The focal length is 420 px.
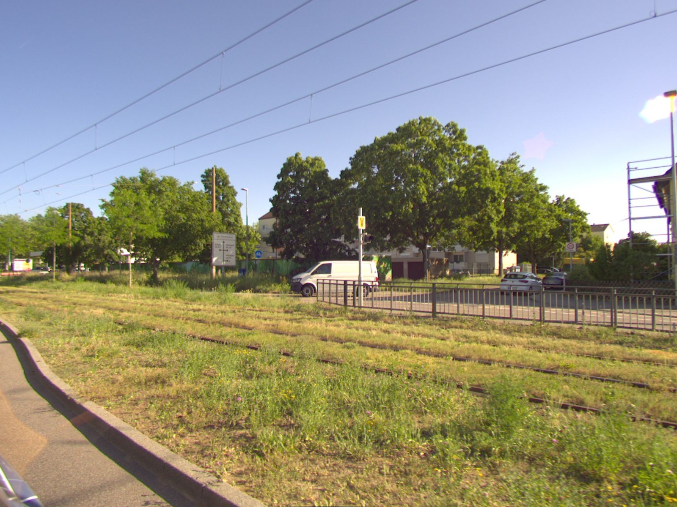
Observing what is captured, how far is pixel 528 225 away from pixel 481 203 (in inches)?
740

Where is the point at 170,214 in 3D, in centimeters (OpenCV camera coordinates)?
(-1644, -371, 4096)

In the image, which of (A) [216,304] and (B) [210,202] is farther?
(B) [210,202]

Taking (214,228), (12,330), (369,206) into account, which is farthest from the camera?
(214,228)

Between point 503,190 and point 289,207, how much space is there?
16.1 meters

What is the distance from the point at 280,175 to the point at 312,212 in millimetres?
5509

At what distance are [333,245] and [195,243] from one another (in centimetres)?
1342

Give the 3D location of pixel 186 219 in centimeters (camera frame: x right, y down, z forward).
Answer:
(-1391, -307, 3829)

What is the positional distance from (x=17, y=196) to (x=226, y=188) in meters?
19.7

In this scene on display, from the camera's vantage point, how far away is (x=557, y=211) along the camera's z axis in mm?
54381

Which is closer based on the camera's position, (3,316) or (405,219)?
(3,316)

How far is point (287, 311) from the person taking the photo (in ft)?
49.0

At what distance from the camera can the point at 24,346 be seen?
8278mm

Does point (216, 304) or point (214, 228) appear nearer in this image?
point (216, 304)

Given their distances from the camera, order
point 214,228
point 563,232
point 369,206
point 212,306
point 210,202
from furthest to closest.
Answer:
point 563,232
point 210,202
point 214,228
point 369,206
point 212,306

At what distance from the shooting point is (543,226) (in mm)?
43423

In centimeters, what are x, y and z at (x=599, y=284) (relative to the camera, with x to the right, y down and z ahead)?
(1294, 147, 2126)

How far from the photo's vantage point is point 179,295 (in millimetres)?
21198

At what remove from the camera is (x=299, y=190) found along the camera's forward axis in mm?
34601

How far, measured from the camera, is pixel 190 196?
39162mm

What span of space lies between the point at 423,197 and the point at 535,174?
2690cm

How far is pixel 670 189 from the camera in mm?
24962

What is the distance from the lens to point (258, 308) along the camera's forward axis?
16.2m
